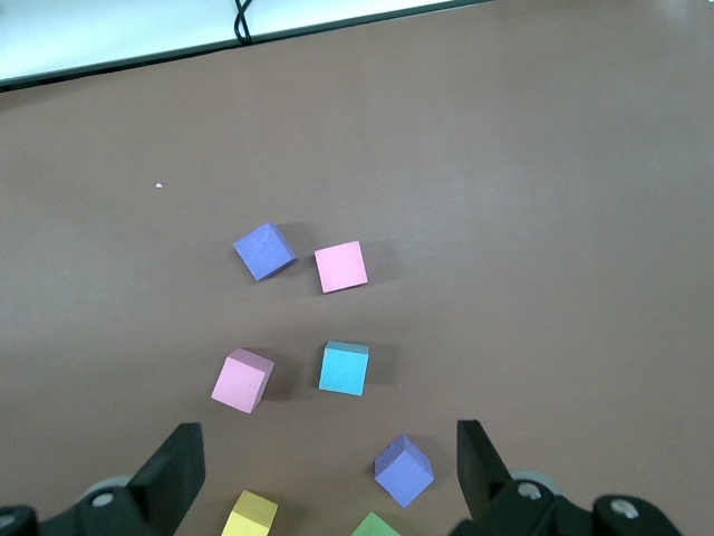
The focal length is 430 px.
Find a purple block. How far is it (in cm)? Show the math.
Location: (403, 468)
Opposite edges: (384, 451), (423, 490)
Apparent span = √((423 - 384)² + (490 - 451)²) = 55 px
Real span ≈ 7.5 cm
Distance = focal length × real span / apparent span = 430 × 7.5 / 55 = 58.6 cm
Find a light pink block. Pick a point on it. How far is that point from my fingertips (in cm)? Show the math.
Where the fingertips would meet: pixel (331, 427), depth ≈ 16.4 cm
Light pink block: pixel (247, 371), depth ≈ 59.5 cm
Ahead = object depth - fingertip depth = 59.5 - 16.4 = 43.1 cm
Right of the fingertips ≈ -14.4 cm
Down from the fingertips ≈ 8.0 cm
Straight-line distance = √(ahead² + right² + down²) = √(43.1² + (-14.4)² + 8.0²) = 46.1 cm
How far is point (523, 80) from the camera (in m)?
0.64
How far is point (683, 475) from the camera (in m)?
0.64
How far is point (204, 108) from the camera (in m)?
0.65
